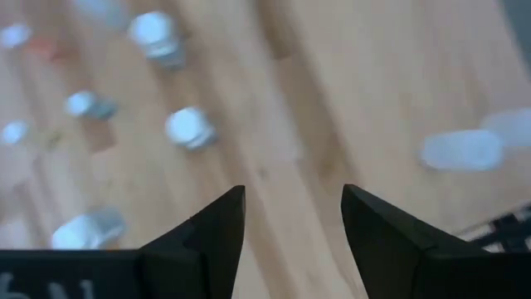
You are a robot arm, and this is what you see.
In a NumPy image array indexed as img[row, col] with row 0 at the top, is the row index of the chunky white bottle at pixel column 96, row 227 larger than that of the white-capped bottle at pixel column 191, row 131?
yes
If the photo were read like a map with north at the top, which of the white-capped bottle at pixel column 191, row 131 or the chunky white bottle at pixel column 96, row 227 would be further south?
the chunky white bottle
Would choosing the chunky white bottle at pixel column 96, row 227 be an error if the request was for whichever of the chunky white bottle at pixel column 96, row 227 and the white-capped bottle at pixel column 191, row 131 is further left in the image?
no
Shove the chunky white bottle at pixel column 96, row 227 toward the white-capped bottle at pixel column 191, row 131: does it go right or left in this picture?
right
